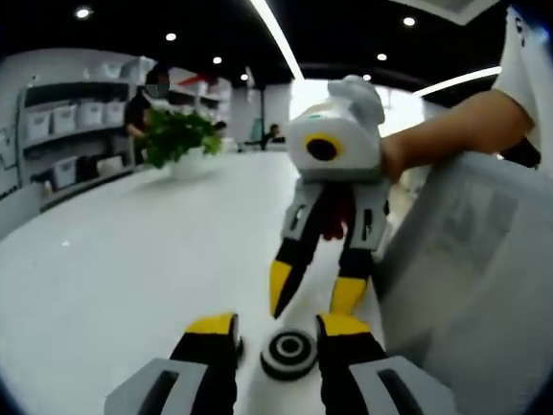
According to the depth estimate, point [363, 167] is 5.7 inches from the camera.
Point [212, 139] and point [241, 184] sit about 9.5 inches from each other.
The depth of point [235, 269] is 9.6 inches.
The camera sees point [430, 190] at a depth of 7.8 inches.
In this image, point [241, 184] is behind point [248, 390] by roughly 22.0 inches.
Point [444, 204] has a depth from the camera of 6.9 inches.
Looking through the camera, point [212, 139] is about 28.8 inches away.
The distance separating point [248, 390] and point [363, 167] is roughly 7.4 inches.
